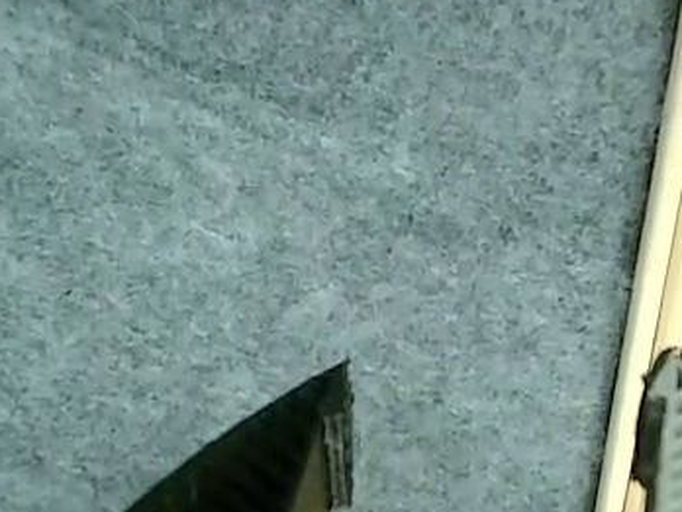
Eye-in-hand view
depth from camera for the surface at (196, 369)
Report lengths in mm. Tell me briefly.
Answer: The camera is separated from the surface at (196, 369) by 183 mm.
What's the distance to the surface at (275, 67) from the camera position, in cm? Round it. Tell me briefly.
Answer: The z-distance from the camera to the surface at (275, 67) is 16 cm.
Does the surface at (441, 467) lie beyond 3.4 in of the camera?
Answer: Yes
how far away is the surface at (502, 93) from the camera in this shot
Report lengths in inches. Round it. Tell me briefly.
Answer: The range from the camera to the surface at (502, 93) is 6 in.
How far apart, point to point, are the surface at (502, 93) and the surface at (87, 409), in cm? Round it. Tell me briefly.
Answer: The distance of the surface at (502, 93) from the surface at (87, 409) is about 11 cm.
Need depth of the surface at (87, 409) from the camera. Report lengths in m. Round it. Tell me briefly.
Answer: The surface at (87, 409) lies at roughly 0.19 m from the camera.
